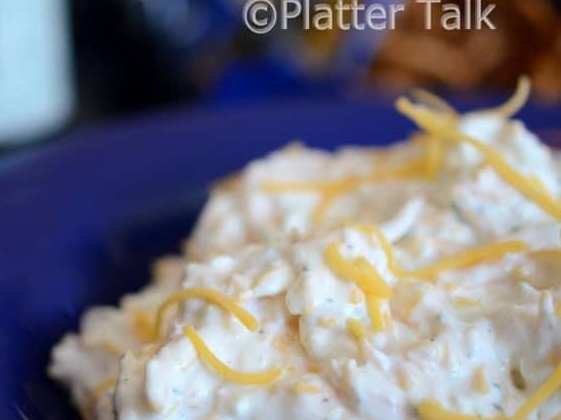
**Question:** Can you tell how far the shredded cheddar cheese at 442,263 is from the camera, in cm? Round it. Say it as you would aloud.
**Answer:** Twenty-six centimetres.

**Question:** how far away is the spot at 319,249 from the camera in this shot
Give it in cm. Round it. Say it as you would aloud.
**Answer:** Twenty-six centimetres.

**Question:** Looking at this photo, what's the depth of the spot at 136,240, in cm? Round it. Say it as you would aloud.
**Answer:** Thirty-two centimetres.

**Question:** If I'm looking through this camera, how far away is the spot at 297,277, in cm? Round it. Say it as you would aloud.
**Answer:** Twenty-six centimetres.

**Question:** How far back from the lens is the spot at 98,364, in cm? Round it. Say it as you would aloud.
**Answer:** Twenty-eight centimetres.

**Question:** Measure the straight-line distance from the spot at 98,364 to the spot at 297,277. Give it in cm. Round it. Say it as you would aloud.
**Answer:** Four centimetres.

